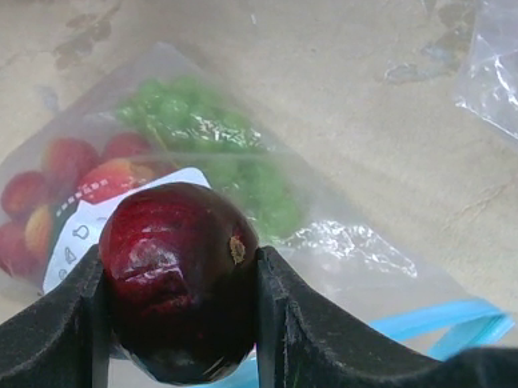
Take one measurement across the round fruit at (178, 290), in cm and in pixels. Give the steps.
Actual size ≈ 4.8 cm
Edge pixels: (178, 183), (178, 384)
Size in pixels = 384 - 183 = 201 px
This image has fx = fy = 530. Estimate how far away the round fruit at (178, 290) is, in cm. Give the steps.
Depth = focal length × actual size / size in pixels = 530 × 4.8 / 201 = 12.7 cm
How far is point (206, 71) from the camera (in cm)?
38.7
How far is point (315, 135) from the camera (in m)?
0.346
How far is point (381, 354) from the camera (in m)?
0.075
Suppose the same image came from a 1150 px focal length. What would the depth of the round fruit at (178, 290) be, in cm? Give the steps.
Depth = focal length × actual size / size in pixels = 1150 × 4.8 / 201 = 27.5 cm
